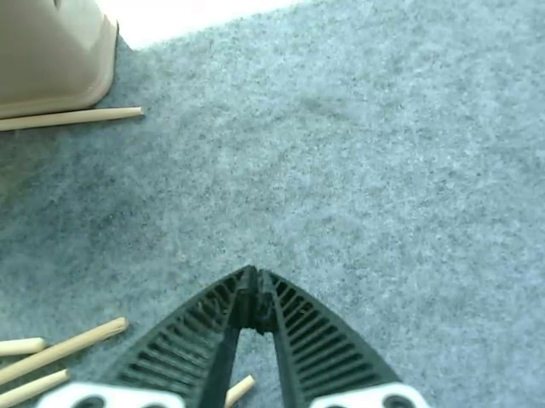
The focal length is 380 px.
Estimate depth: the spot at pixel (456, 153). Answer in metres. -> Estimated at 0.178 m.
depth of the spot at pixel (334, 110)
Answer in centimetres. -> I'd say 19.2 cm.
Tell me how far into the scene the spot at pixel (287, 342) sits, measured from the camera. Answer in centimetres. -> Maybe 9.4 cm.
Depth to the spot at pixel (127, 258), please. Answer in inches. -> Roughly 6.7 in.
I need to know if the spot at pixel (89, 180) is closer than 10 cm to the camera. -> no
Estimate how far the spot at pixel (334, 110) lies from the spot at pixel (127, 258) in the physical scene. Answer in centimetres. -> About 12.0 cm.
